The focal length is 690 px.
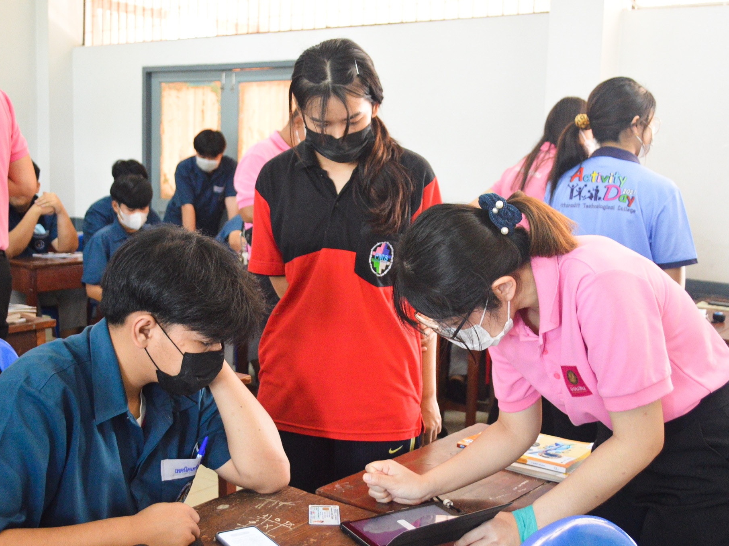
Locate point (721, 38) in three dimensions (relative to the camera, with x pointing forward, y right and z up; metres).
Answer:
(3.62, 1.88, 1.24)

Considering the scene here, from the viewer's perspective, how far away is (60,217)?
14.8ft

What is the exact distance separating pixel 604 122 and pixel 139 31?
16.4 feet

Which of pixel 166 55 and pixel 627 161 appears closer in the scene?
pixel 627 161

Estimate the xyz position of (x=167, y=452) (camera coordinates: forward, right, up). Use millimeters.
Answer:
(1247, -356, -325)

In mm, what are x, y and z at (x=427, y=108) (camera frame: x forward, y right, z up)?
(4537, 417, 1087)

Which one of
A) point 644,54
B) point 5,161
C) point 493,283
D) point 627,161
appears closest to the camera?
point 493,283

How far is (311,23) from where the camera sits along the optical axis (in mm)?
5056

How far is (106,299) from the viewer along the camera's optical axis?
1146 millimetres

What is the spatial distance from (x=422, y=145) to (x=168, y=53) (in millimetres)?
2498

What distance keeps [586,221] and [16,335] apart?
86.1 inches

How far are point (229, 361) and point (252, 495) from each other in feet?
8.00

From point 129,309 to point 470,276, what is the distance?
0.56 meters

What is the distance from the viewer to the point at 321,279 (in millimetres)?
1551

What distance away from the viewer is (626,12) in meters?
3.81

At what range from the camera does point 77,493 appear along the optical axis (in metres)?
1.08

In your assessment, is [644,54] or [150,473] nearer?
[150,473]

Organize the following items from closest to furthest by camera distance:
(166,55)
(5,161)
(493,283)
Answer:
(493,283) < (5,161) < (166,55)

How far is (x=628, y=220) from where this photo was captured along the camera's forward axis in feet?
6.81

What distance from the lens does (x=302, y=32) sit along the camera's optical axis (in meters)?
5.05

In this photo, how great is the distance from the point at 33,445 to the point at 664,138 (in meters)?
3.65

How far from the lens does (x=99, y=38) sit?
6.31 m
